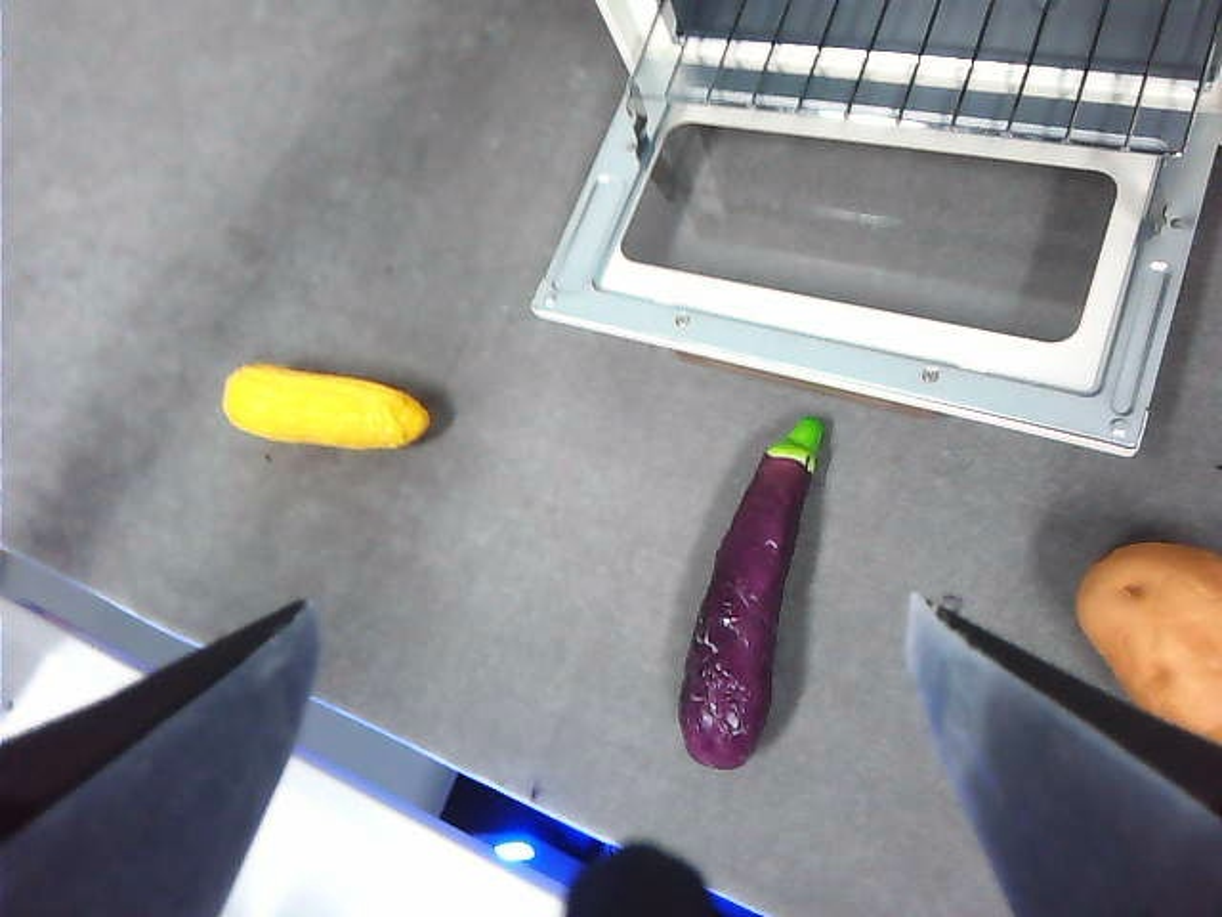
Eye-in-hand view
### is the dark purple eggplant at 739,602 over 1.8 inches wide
No.

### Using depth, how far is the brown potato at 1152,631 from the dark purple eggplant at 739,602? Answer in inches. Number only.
6.3

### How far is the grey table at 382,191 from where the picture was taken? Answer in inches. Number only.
22.4

